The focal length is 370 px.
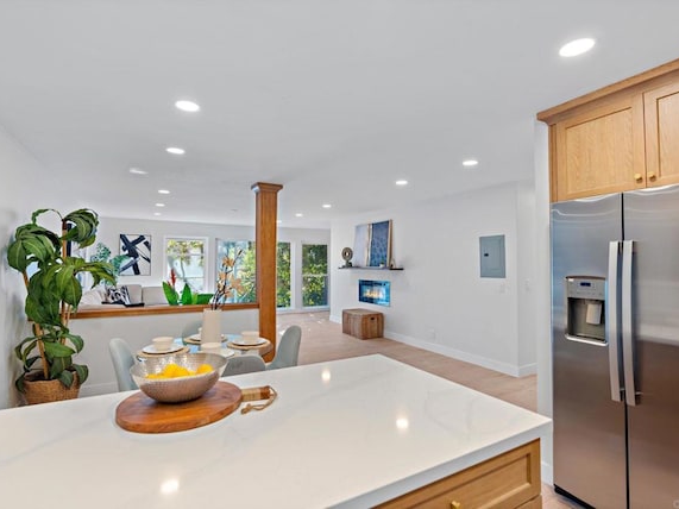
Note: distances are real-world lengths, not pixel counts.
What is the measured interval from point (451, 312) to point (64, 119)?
4914 mm

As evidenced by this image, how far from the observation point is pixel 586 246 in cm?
214

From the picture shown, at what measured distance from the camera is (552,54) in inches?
68.7

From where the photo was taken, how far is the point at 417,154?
131 inches

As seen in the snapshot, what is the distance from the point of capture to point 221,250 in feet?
30.2

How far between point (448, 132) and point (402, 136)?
334 millimetres

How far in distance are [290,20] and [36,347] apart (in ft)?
11.9

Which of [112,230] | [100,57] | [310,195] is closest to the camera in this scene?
[100,57]

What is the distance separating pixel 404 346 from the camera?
6048 millimetres

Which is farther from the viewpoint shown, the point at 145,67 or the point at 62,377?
the point at 62,377

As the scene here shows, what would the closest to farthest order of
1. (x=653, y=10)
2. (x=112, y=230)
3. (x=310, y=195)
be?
(x=653, y=10), (x=310, y=195), (x=112, y=230)

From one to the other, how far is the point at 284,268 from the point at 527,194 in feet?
21.6

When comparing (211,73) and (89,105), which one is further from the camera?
(89,105)

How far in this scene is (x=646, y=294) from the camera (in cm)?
189

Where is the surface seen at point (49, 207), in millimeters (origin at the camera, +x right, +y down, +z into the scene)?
(-3217, -521, 4036)

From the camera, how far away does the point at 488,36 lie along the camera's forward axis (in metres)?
1.60

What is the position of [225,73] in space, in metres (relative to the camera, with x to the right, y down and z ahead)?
(-0.59, -0.93, 1.90)

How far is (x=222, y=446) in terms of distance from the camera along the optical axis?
978 millimetres

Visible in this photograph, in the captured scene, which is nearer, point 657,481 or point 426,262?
point 657,481

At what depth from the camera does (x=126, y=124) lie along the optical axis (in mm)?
2583

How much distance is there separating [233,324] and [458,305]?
10.2ft

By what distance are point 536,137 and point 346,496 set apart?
2485 mm

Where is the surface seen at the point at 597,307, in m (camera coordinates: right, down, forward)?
(1.43, 0.29, 2.11)
